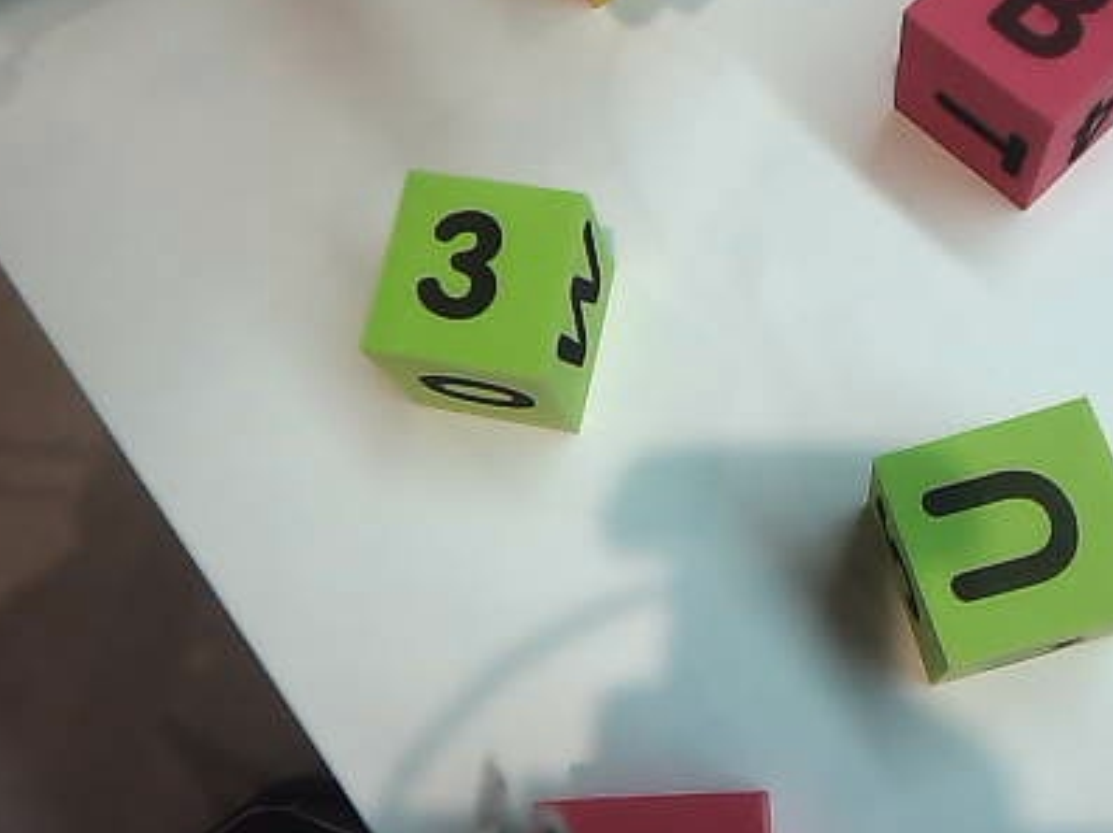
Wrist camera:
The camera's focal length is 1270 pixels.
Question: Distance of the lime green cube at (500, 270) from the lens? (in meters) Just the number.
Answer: 0.324

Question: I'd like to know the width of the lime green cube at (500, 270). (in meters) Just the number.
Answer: 0.062

